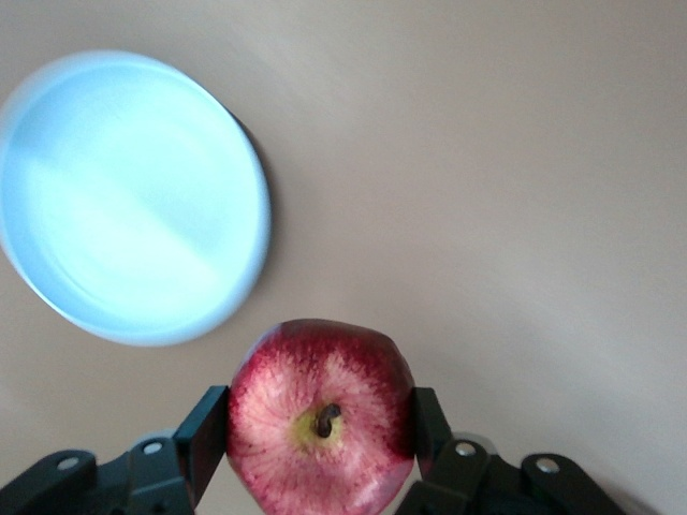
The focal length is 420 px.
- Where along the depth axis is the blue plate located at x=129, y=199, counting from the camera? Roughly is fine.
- 12 in.
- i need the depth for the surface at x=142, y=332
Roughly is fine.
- 13 in.
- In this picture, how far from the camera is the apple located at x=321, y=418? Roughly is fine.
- 5 in.
